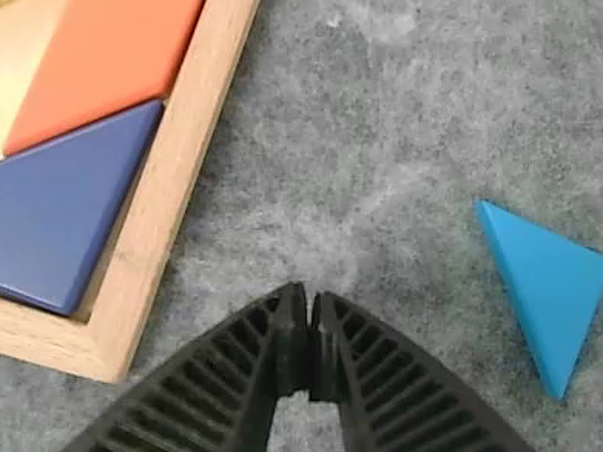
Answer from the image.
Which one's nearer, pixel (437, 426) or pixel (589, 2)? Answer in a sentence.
I'd say pixel (437, 426).

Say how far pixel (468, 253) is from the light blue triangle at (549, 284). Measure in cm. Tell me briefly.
Somewhere around 2.0 cm.

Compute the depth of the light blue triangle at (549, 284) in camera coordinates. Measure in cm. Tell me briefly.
15.6 cm from the camera.

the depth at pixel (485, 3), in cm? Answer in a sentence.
The camera is 16.5 cm from pixel (485, 3).

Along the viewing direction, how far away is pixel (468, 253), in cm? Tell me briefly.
Roughly 16.2 cm.

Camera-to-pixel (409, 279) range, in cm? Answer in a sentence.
It's about 16.1 cm away.

